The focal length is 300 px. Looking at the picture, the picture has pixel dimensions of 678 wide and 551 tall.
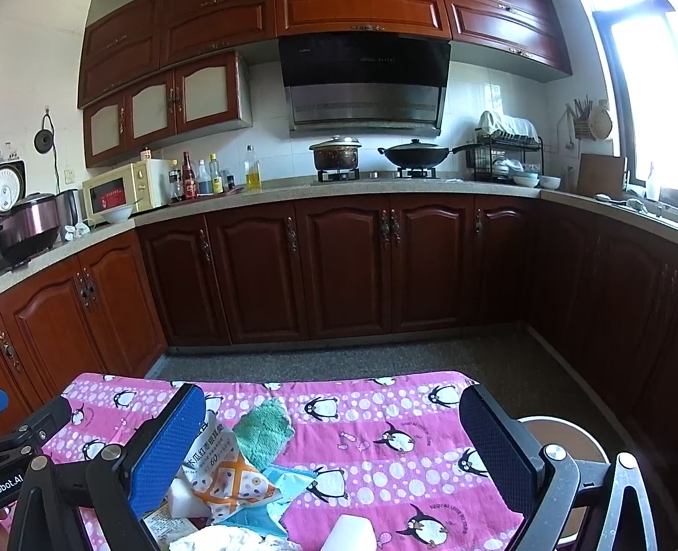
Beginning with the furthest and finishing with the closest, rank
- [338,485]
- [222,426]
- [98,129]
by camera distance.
[98,129] > [338,485] > [222,426]

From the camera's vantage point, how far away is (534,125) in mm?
1608

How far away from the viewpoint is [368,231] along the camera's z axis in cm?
128.8

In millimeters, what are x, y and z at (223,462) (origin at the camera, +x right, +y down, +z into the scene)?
(-115, 184, 243)

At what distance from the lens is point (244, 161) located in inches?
60.58

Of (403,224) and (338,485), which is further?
(403,224)

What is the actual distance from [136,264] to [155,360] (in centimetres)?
50.0

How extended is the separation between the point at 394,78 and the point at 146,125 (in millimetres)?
1381

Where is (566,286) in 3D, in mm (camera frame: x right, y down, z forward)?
(1047, 25, 1103)

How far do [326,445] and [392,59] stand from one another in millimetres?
1675

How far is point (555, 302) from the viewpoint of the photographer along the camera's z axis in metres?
1.187

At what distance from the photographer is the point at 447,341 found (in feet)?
4.863

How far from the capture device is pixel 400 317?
4.711 feet

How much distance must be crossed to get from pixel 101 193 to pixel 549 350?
2568mm

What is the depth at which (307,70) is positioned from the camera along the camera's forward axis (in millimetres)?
1315

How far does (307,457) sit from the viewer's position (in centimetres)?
33.7

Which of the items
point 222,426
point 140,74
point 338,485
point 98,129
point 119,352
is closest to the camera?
point 222,426

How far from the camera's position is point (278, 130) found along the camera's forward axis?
162.0cm

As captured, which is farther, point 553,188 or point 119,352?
point 553,188

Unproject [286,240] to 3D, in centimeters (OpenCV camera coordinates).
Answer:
(-22.5, -15.2, 128.3)

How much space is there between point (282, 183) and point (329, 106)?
20.78 inches

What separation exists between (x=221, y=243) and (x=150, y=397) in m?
0.924

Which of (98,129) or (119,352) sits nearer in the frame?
(119,352)
